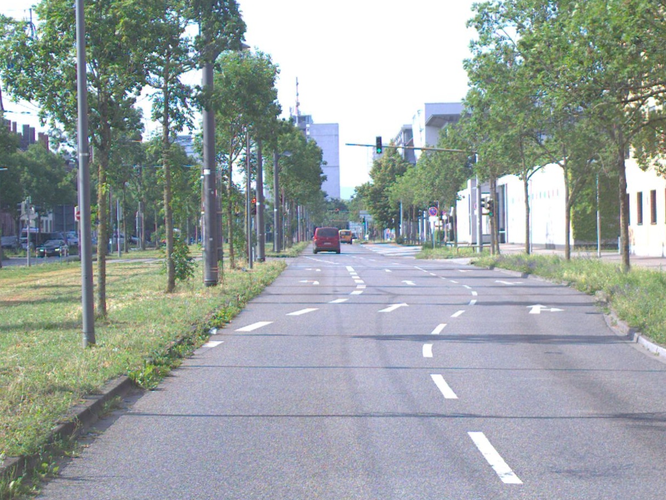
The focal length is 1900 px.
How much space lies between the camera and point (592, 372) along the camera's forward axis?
21.2 meters

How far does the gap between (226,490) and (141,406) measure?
5.40 m

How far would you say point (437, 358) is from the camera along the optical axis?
76.8 feet

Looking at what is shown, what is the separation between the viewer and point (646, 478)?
12.3 meters

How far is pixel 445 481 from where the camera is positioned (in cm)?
1204

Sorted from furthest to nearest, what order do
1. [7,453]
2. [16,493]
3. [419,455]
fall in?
[419,455] → [7,453] → [16,493]

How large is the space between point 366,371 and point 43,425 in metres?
8.16

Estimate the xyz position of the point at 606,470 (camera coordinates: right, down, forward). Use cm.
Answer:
(182, 146, 1262)

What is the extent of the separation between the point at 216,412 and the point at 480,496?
17.7 ft

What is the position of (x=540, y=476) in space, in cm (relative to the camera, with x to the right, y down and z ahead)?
(135, 146, 1230)

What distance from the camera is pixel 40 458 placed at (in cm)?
1172

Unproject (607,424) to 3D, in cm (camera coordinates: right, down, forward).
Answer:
(226, 143, 1565)

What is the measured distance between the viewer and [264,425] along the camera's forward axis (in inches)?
598

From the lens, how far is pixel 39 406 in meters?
14.9

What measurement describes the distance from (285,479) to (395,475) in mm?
771

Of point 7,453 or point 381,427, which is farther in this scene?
point 381,427

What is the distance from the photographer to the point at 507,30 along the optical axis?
5489cm

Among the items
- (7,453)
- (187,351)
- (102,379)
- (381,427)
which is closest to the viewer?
(7,453)

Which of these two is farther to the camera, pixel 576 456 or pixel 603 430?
pixel 603 430

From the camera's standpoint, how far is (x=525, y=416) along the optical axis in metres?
16.2

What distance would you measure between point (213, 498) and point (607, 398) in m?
7.68

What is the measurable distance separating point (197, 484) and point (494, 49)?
43.6 meters

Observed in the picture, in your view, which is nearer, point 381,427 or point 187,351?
point 381,427
